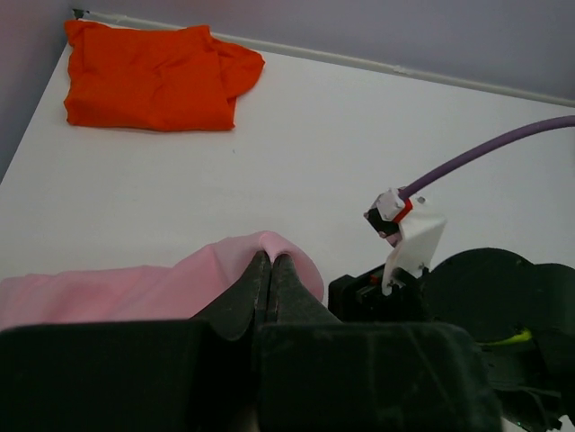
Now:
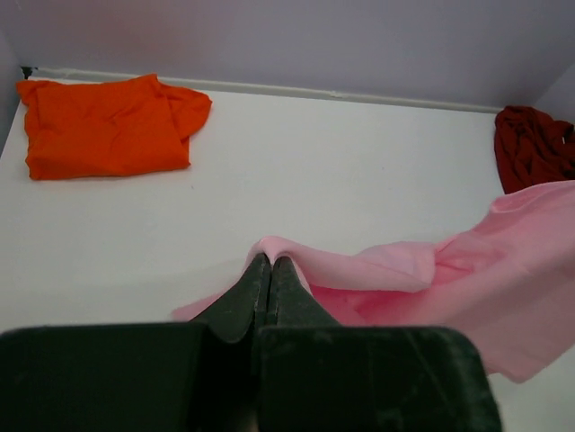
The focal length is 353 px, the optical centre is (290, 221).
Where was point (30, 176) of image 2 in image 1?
[68, 120]
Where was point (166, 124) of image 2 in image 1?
[214, 80]
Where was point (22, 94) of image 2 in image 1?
[70, 35]
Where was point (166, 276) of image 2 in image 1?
[195, 243]
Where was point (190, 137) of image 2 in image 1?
[238, 97]
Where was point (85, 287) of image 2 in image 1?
[109, 243]
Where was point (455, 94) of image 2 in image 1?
[538, 81]
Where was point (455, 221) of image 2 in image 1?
[523, 225]
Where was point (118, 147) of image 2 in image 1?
[160, 99]
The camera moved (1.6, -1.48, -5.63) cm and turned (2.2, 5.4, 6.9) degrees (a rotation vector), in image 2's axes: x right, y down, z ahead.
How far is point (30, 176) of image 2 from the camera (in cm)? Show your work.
In image 1: (68, 120)
Lens distortion: small
With the camera's turn undone = (68, 120) rotated by (-2.2, -5.4, -6.9) degrees = (10, 159)
Shift in x = 10 - 30 = -20 px
Pixels from centre = 10 - 290 = -280 px
Depth = (focal length * move right - pixels from centre * move ahead) / shift = (353 * 1.6 - (-280) * (-5.63)) / (-20) = (564.8 - 1576.4) / (-20) = -1011.6 / (-20) = 50.6 cm
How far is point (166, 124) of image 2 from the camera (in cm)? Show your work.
In image 1: (214, 80)
Lens distortion: small
With the camera's turn undone = (214, 80) rotated by (-2.2, -5.4, -6.9) degrees = (164, 104)
Shift in y = 104 - 124 = -20 px
Pixels from centre = 104 - 221 = -117 px
Depth = (focal length * move down - pixels from centre * move ahead) / shift = (353 * (-1.48) - (-117) * (-5.63)) / (-20) = (-522.44 - 658.71) / (-20) = -1181.15 / (-20) = 59.1 cm
